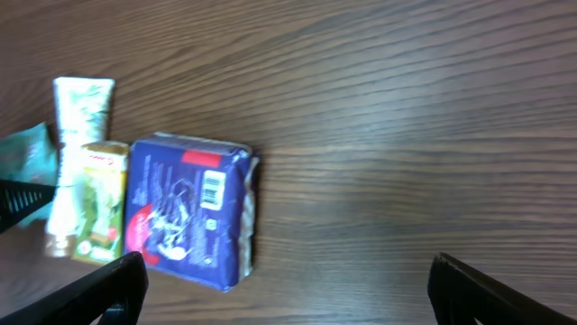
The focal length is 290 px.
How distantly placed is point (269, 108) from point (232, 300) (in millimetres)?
212

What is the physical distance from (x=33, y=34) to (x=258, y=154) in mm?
370

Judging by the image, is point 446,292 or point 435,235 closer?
point 446,292

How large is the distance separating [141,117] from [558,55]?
400 mm

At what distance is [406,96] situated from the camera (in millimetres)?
255

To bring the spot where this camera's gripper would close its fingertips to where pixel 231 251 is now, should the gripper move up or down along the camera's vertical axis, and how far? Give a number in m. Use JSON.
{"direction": "down", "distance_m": 0.044}

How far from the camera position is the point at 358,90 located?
0.267 m

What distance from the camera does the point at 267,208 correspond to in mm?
301

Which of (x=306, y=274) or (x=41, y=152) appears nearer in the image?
(x=306, y=274)

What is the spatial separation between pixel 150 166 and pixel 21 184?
0.176m

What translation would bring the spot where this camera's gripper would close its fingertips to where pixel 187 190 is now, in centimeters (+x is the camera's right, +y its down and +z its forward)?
(-8.7, -0.9, 16.6)

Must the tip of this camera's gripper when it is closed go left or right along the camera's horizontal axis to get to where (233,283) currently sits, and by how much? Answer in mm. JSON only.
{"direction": "left", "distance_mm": 47}

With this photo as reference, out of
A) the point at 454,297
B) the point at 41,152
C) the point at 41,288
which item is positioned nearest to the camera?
the point at 454,297

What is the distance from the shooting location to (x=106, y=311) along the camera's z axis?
0.253 ft

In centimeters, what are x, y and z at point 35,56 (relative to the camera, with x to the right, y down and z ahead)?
(-34.3, -14.3, 39.7)

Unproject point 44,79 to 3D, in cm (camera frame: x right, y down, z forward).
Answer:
(-32.9, -11.0, 39.4)

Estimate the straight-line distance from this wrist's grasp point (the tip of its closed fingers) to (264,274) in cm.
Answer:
22.9

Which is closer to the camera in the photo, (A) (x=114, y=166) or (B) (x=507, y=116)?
(B) (x=507, y=116)

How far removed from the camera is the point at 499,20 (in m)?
0.231

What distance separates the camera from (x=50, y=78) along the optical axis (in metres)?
0.390

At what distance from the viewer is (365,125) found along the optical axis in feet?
0.875

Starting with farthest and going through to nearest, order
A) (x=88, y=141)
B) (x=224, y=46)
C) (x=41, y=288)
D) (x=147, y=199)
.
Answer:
(x=41, y=288)
(x=88, y=141)
(x=224, y=46)
(x=147, y=199)

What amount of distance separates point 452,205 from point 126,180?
1.049ft

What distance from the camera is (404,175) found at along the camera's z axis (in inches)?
10.18

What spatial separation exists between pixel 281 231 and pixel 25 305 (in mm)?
433

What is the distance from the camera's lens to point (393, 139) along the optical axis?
260 mm

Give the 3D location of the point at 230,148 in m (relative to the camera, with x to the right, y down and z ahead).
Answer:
(-0.050, -0.011, 0.266)
